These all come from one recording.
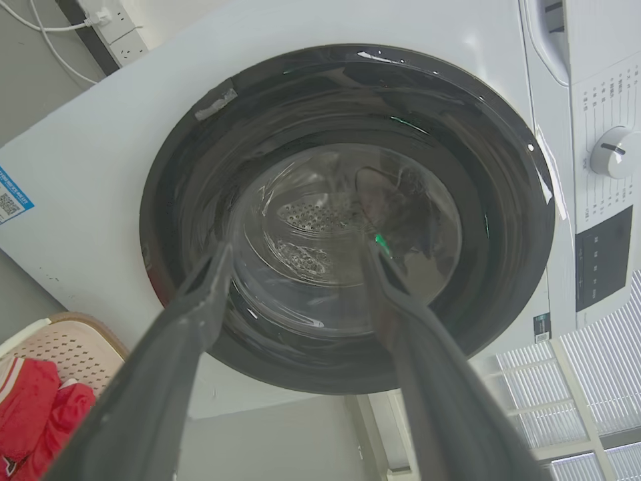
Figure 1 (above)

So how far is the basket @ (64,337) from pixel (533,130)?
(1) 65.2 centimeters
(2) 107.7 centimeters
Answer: 1
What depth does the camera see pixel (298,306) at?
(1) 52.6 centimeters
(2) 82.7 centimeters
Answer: 1
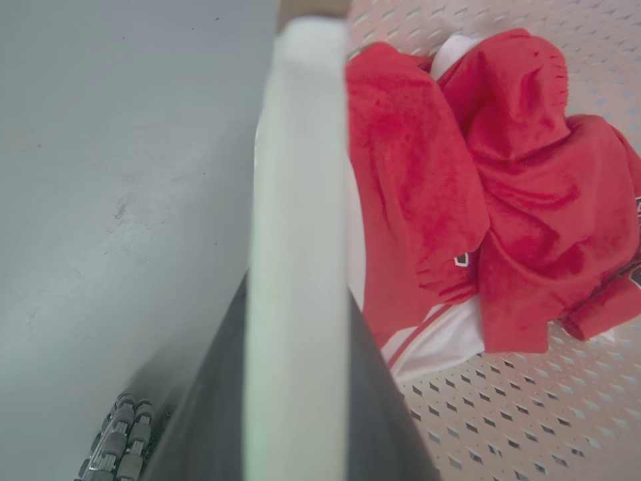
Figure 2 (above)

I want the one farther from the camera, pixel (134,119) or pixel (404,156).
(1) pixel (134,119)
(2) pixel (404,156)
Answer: 1
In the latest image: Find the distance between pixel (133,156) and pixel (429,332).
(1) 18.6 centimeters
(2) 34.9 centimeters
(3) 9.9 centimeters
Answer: 2
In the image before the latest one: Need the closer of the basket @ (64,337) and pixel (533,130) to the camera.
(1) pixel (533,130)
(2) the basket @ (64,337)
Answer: 1
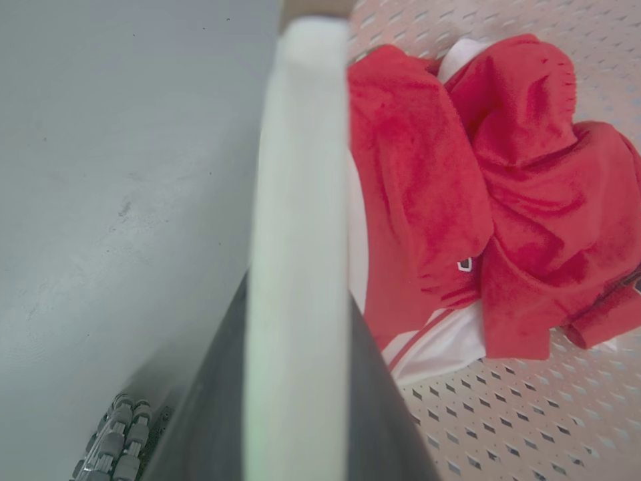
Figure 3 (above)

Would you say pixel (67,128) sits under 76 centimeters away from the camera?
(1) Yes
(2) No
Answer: 1
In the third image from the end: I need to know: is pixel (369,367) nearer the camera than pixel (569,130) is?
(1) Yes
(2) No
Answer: 2
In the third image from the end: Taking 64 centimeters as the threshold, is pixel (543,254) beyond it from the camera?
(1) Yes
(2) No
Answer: 2
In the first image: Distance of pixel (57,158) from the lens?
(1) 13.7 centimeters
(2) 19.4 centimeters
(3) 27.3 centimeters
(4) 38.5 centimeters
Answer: 4
